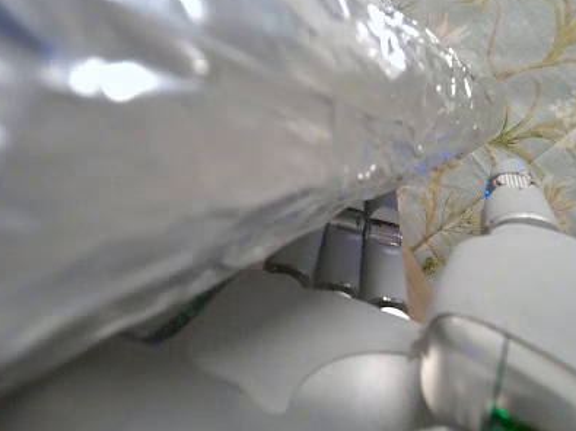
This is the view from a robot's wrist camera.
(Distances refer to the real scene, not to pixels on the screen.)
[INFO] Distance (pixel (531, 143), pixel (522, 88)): 0.081 m
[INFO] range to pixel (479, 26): 0.470 m
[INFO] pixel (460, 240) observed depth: 0.480 m
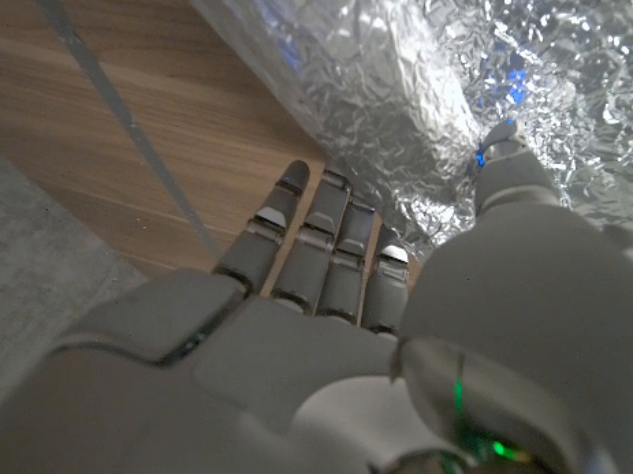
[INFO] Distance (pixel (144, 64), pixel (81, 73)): 0.060 m
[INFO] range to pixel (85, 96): 0.259 m
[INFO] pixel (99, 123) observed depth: 0.280 m
